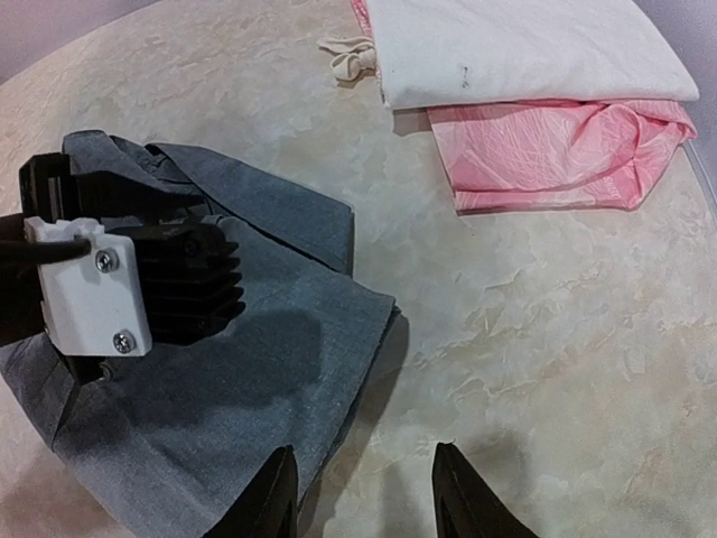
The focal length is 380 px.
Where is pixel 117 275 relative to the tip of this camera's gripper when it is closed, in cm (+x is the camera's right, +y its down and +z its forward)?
(-7.0, -5.1, 0.1)

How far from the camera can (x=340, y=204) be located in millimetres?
237

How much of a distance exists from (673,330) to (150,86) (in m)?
0.50

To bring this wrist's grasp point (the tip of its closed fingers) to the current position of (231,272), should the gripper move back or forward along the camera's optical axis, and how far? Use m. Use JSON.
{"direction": "forward", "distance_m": 0.021}

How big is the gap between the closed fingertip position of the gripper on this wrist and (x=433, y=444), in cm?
11.5

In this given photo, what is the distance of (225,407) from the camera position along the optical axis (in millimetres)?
167

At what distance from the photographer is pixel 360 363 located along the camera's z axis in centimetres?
16.7

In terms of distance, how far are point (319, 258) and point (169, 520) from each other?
165 millimetres

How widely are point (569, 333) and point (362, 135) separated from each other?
0.19 meters

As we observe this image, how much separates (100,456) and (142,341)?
0.12 metres

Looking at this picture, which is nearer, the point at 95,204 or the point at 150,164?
the point at 95,204

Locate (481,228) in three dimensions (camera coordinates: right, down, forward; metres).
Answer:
(0.076, -0.025, 0.231)

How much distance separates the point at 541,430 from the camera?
0.611ft

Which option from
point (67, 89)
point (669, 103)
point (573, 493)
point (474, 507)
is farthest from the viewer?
point (67, 89)

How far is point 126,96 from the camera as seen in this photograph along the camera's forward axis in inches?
12.70

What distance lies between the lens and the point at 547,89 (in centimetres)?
22.6

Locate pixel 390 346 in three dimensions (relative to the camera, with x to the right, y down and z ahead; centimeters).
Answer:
(1.7, 4.5, 21.3)

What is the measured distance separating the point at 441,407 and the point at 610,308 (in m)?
0.12

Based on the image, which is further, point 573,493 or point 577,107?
point 577,107

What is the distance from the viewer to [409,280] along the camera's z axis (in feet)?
0.74

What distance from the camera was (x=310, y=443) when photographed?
156 mm

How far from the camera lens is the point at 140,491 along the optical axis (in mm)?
148

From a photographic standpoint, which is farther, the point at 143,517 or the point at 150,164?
the point at 150,164

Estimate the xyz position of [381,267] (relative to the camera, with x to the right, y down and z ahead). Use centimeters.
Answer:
(1.3, 0.0, 23.0)

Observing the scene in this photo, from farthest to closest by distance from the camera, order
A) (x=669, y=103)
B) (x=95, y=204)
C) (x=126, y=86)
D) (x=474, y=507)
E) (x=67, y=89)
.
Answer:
(x=67, y=89) → (x=126, y=86) → (x=669, y=103) → (x=95, y=204) → (x=474, y=507)

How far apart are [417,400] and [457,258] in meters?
0.09

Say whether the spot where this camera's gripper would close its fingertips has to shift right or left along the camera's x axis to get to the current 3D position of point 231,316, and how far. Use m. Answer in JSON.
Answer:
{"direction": "left", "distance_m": 0.042}
